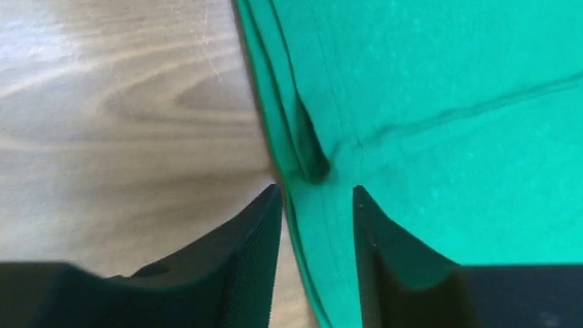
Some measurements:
jaw tip to the cloth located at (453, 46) distance (inches): 3.8
